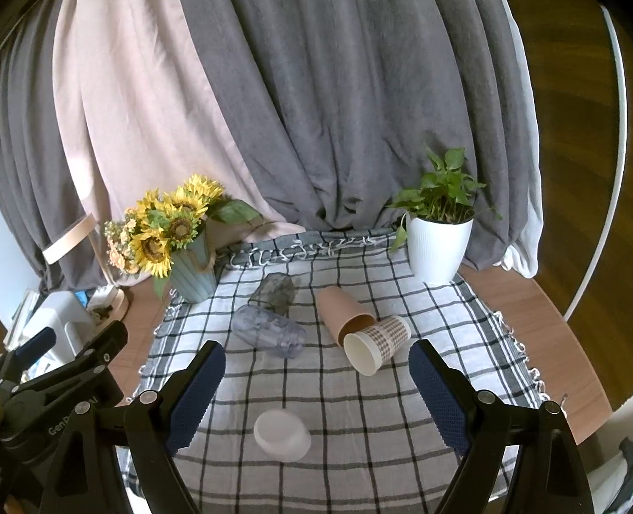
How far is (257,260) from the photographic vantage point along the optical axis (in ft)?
2.206

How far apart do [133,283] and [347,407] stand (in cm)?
75.0

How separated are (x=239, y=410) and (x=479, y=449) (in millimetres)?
387

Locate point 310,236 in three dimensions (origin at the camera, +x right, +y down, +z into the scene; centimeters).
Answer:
(-1.5, -5.2, 67.4)

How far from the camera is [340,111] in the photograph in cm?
49.5

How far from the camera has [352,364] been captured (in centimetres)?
39.0

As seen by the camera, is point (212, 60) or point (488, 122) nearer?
point (488, 122)

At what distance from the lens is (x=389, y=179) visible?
0.588 metres

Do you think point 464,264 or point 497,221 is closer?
point 497,221

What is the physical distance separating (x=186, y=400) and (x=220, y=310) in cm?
50.1

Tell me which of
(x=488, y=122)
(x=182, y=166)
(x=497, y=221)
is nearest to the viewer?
(x=488, y=122)

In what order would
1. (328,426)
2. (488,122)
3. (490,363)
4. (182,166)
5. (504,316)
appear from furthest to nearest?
(182,166) → (504,316) → (488,122) → (490,363) → (328,426)

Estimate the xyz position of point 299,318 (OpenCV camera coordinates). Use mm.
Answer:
(-33, 119, 494)

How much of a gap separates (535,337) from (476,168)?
14.35 inches

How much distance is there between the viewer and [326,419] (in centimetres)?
31.9

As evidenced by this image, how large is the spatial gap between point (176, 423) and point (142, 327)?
24.33 inches

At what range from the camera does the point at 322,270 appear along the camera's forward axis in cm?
61.0

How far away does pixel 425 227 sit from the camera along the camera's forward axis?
0.441 m

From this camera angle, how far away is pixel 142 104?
43.5cm

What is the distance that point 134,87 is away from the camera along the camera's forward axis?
0.403 m

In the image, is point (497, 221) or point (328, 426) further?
point (497, 221)

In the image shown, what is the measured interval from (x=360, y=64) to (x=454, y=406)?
1.719 feet

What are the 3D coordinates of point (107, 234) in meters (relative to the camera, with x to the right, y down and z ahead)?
(-0.404, -0.050, 0.386)
